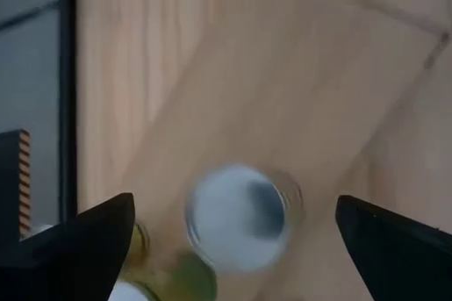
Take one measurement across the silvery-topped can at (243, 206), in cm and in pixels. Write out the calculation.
Physical size ≈ 6.5 cm
Opposite edges: (243, 165), (243, 271)
Apparent size = 271 − 165 = 106 px
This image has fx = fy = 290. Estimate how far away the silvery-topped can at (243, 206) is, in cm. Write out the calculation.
Distance from the camera = focal length × physical size / apparent size = 290 × 6.5 / 106 = 17.8 cm
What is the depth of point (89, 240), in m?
0.071
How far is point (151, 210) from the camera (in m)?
0.318
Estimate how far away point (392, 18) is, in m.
0.231
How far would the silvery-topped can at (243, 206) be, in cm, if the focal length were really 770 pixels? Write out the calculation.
Distance from the camera = focal length × physical size / apparent size = 770 × 6.5 / 106 = 47.2 cm
